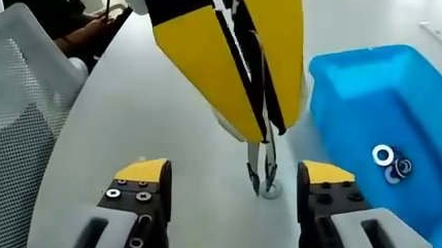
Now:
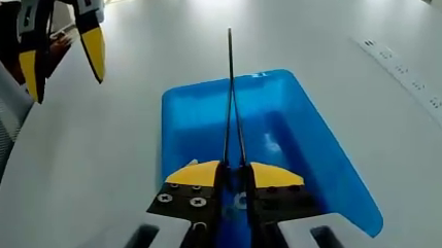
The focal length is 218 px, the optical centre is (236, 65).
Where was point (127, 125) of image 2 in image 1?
hidden
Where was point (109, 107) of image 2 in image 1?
hidden
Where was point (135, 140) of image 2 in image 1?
hidden
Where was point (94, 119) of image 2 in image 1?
[183, 98]
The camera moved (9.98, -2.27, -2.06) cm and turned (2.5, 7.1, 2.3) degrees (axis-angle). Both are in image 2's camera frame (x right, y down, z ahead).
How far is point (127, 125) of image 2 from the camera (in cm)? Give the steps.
Same point in image 1: hidden, so can't triangulate
Depth by eye ≈ 22.1 cm
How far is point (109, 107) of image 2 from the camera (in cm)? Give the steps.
Same point in image 1: hidden, so can't triangulate
Depth by eye ≈ 24.3 cm
